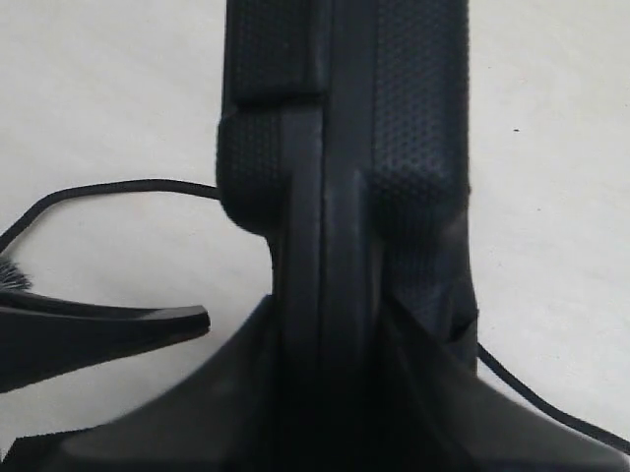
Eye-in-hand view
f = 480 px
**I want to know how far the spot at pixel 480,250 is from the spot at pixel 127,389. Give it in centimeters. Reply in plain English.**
It comes to 24.3 centimeters.

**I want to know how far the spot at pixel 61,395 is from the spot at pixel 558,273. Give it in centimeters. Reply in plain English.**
It comes to 32.6 centimeters.

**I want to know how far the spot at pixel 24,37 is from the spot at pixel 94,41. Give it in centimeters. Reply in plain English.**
It comes to 5.4 centimeters.

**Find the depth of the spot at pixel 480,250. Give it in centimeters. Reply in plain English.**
Roughly 31.2 centimeters.

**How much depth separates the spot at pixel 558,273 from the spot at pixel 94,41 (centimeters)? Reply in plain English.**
Estimated 4.8 centimeters.

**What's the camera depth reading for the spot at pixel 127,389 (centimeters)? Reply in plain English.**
Roughly 31.3 centimeters from the viewpoint.

